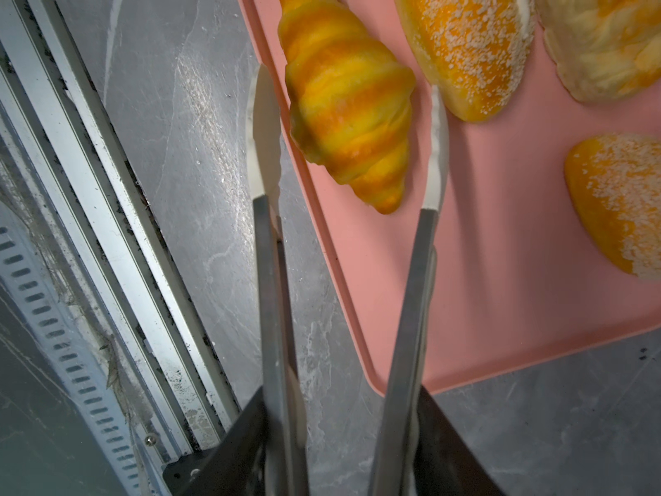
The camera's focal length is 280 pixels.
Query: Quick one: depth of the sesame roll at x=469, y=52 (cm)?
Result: About 14.6 cm.
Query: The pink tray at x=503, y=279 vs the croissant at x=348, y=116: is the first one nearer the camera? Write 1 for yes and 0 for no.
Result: 0
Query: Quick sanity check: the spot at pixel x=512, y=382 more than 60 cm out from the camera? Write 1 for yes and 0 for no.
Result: 0
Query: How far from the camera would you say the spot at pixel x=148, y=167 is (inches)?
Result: About 8.6 in.
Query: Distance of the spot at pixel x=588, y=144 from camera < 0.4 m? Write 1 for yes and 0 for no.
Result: 1
